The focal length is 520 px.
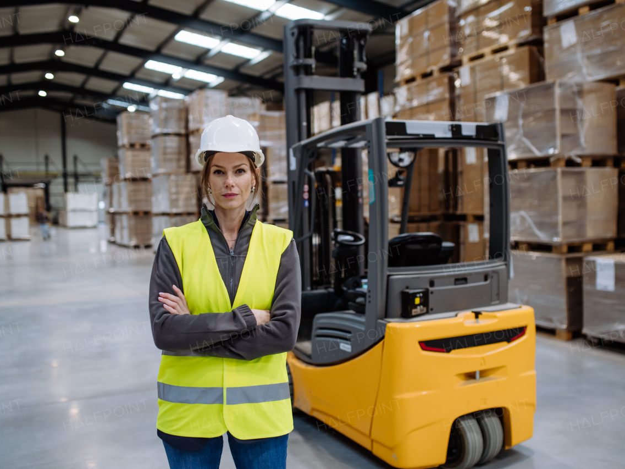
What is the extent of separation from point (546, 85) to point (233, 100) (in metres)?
7.00

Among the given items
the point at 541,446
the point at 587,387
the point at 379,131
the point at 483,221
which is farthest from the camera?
the point at 483,221

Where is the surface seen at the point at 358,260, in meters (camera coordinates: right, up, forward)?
(0.32, -0.19, 3.67)

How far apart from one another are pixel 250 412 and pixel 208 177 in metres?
0.65

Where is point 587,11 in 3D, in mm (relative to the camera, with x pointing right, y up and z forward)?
(2611, 2120, 4936)

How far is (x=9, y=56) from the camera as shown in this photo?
59.7ft

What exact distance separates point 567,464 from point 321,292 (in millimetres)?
1772

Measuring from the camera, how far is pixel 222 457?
2979 mm

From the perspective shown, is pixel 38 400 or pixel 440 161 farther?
pixel 440 161

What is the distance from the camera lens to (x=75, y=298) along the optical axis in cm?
785

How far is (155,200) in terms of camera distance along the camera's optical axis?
12.7m

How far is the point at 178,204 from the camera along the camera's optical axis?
11900mm

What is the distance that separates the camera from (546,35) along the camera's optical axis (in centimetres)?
522

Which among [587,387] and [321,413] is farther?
[587,387]

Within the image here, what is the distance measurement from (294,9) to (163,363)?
12306 mm

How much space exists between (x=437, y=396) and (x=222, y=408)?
4.47 feet

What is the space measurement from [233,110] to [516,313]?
348 inches

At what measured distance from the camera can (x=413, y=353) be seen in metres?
2.37

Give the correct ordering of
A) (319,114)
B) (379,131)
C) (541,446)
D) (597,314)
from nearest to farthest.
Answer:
(379,131) < (541,446) < (597,314) < (319,114)

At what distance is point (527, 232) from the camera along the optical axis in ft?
16.8

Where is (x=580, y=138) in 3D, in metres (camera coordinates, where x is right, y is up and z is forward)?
(2.49, 0.89, 4.84)

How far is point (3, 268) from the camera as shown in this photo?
11402 millimetres

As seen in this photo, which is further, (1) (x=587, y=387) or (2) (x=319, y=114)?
(2) (x=319, y=114)
